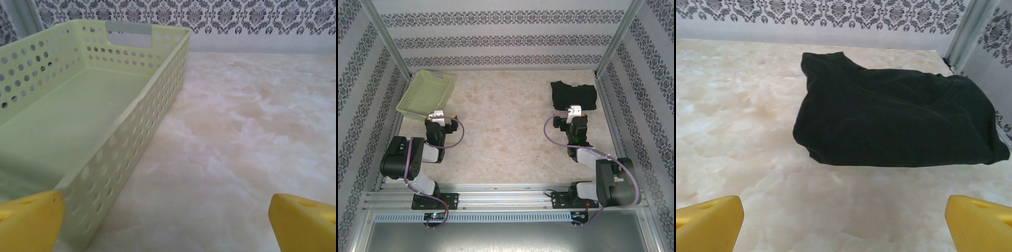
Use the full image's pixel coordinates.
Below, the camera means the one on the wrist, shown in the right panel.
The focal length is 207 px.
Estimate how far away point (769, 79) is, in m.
0.343
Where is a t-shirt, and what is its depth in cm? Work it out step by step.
Position in the image: (896, 122)
Opposite edges: (800, 108), (994, 112)
Apparent size = √((994 − 800)² + (112 − 108)²) = 194 px
True size ≈ 22.4 cm
Depth = focal length × true size / apparent size = 207 × 22.4 / 194 = 23.9 cm
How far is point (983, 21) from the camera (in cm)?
40.6
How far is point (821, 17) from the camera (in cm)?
41.8
